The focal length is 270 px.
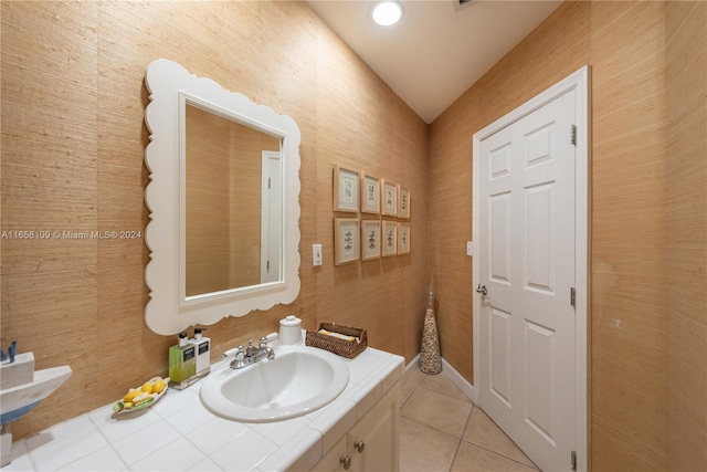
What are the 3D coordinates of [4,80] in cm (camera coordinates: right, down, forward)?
(-79, -35, 62)

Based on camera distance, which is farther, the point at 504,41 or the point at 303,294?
the point at 504,41

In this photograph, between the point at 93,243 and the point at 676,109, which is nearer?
the point at 93,243

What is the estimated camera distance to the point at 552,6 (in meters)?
1.40

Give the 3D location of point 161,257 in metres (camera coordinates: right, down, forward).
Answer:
(-0.60, 0.07, 0.84)

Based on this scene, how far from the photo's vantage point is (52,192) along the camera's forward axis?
0.67 meters

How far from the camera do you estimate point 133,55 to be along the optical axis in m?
0.80

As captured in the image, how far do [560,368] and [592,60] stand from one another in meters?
1.47

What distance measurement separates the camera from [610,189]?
1.15 m

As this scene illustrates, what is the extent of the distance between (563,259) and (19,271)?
197 centimetres

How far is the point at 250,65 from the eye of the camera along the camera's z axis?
1125 millimetres

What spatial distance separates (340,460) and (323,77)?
167 cm

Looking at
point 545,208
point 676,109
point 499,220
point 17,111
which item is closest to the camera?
point 17,111

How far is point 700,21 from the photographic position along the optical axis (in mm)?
790

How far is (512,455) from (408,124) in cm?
246

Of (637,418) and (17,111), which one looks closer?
(17,111)

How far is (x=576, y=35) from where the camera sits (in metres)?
1.31

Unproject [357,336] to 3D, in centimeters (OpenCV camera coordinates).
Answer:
(2, 43, 115)

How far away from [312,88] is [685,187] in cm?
152

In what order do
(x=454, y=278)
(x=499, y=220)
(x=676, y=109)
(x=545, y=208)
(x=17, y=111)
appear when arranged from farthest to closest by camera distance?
(x=454, y=278) > (x=499, y=220) > (x=545, y=208) > (x=676, y=109) > (x=17, y=111)

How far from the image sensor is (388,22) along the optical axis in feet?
4.80

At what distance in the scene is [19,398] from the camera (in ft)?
1.85

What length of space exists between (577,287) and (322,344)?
1.21 m
